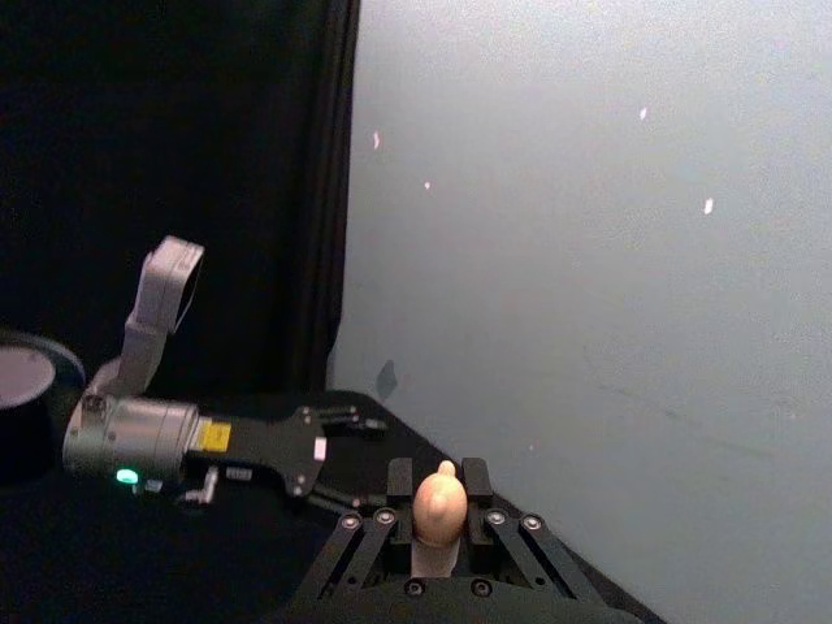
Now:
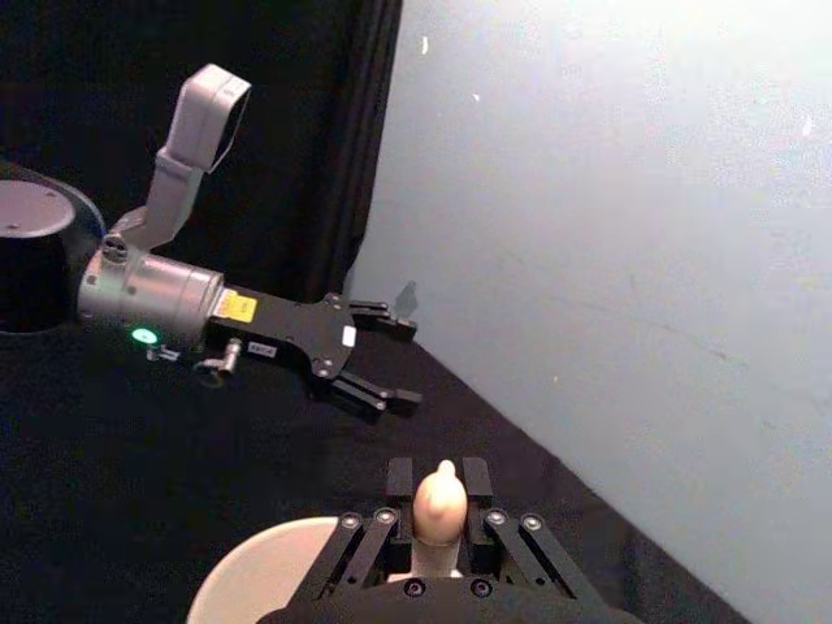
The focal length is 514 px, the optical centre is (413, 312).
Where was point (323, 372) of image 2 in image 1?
[296, 490]
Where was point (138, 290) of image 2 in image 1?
[118, 436]
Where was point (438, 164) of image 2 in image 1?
[401, 248]
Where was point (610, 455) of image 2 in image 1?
[591, 521]
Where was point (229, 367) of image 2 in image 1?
[208, 499]
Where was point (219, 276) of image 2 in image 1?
[193, 408]
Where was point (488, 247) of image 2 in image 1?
[455, 325]
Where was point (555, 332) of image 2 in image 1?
[525, 403]
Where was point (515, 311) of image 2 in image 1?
[487, 384]
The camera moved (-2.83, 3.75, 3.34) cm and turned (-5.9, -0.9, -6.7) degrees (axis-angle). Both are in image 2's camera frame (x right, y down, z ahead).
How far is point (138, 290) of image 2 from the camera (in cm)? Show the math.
Match in image 1: (118, 436)
Lens distortion: small
Corrected for the turn = (118, 436) rotated by (5.9, 0.9, 6.7) degrees = (124, 347)
Shift in y = 347 - 290 = 57 px
Pixels from centre = 347 - 312 = 35 px
Depth = (focal length * move down - pixels from centre * move ahead) / shift = (514 * 3.75 - 35 * 3.34) / 57 = (1927.5 - 116.9) / 57 = 1810.6 / 57 = 31.8 cm
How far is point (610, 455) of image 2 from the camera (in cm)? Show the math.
Match in image 1: (591, 521)
Lens distortion: small
Corrected for the turn = (591, 521) rotated by (5.9, 0.9, 6.7) degrees = (571, 481)
Shift in x = 571 - 610 = -39 px
Pixels from centre = 571 - 413 = 158 px
Depth = (focal length * move right - pixels from centre * move ahead) / shift = (514 * (-2.83) - 158 * 3.34) / (-39) = (-1454.62 - 527.72) / (-39) = -1982.34 / (-39) = 50.8 cm
